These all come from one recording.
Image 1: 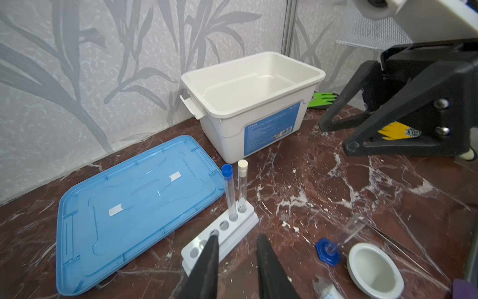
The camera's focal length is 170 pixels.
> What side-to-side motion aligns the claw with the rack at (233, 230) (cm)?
Left 0.6cm.
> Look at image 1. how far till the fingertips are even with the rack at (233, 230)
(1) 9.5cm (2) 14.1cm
2
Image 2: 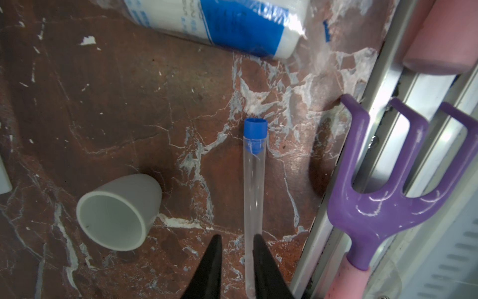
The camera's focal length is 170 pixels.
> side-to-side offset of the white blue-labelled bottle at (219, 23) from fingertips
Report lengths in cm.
Left 0.7cm.
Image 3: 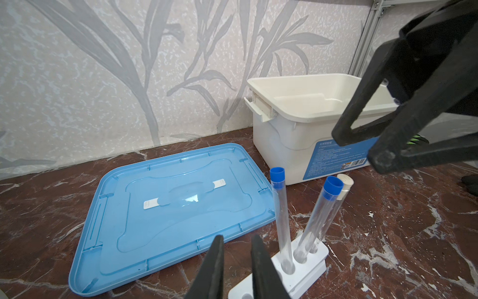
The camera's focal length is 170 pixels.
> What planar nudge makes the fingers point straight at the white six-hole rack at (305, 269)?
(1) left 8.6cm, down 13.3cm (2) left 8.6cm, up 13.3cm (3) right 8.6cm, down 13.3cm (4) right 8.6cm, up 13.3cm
3
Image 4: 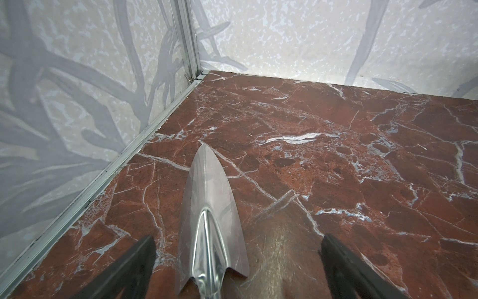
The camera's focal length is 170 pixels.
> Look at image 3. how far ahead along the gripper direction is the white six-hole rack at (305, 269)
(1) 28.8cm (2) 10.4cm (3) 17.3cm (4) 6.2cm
4
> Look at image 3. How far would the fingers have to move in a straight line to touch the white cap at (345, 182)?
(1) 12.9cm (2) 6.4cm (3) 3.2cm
1
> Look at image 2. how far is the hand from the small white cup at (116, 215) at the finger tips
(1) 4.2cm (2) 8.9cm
2
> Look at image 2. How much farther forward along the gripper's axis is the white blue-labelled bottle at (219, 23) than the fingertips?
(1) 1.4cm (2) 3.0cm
2
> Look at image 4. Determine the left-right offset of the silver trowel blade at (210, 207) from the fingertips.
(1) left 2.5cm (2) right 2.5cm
1
